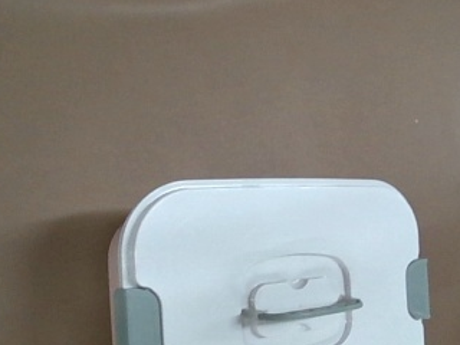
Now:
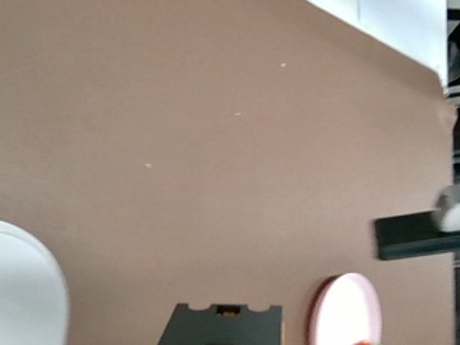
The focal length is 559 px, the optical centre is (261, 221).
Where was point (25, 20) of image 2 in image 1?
[326, 41]
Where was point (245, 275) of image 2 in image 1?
out of view
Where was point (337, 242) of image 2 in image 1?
out of view
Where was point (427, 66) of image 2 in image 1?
out of view
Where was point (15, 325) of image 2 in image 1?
[394, 239]
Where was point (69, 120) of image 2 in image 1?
[363, 102]
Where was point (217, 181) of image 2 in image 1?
out of view
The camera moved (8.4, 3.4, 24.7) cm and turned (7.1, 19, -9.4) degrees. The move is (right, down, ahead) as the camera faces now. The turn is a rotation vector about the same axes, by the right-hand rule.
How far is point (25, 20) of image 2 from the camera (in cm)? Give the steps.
In image 1: (326, 41)
Lens distortion: small
With the camera's turn undone = (326, 41) rotated by (-7.1, -19, 9.4) degrees = (163, 111)
Shift in x = 163 - 25 = 138 px
Pixels from centre = 163 - 261 = -98 px
Depth = (focal length × move right - pixels from centre × move ahead) / shift = (559 × 8.4 - (-98) × 24.7) / 138 = (4695.6 - (-2420.6)) / 138 = 7116.2 / 138 = 51.6 cm
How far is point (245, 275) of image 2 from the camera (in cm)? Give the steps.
In image 1: out of view, so can't triangulate
Depth ≈ 72.1 cm
